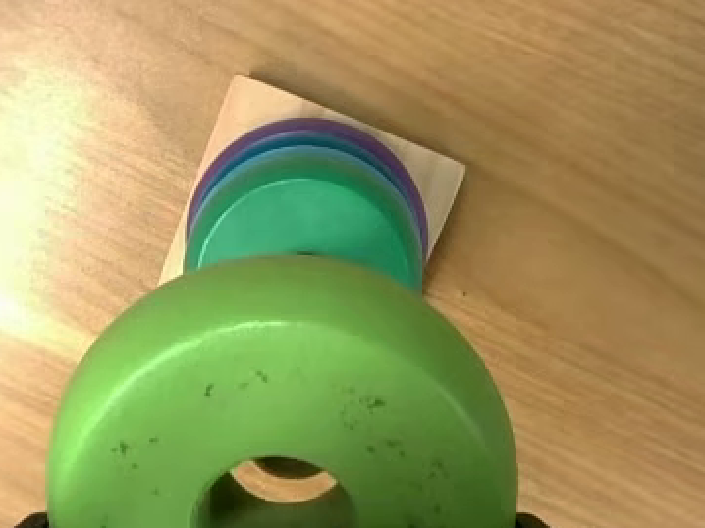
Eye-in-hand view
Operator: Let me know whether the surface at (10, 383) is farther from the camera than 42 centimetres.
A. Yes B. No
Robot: B
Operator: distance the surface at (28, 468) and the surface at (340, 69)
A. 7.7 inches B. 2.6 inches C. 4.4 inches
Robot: A
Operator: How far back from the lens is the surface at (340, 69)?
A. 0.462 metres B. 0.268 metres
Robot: B
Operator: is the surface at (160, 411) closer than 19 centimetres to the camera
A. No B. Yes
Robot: B
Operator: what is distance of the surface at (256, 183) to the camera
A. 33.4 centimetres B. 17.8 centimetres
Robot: B
